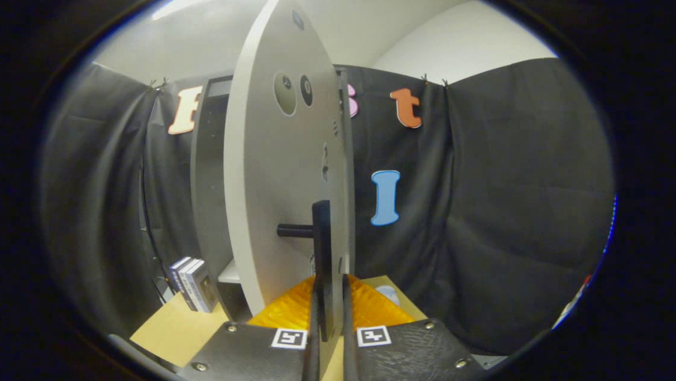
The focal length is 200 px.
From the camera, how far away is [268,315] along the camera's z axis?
0.08m

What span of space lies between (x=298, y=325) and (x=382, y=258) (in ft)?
1.47

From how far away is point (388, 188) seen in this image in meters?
0.47

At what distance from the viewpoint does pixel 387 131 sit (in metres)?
0.45

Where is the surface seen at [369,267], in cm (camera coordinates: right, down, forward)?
(8.4, 22.8, 47.4)

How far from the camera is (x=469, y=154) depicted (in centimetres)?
44.1

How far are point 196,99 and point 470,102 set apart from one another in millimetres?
726

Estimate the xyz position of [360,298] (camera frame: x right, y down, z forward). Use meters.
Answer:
(0.014, 0.074, 0.100)

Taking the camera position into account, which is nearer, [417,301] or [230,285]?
[230,285]

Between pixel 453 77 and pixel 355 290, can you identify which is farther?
pixel 453 77

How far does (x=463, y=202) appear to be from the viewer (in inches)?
18.22

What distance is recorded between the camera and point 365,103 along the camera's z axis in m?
0.43

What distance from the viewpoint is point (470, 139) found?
1.413ft

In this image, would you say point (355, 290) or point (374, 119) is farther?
point (374, 119)

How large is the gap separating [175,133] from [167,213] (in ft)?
0.76

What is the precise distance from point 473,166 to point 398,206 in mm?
247

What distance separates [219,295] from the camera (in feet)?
0.63
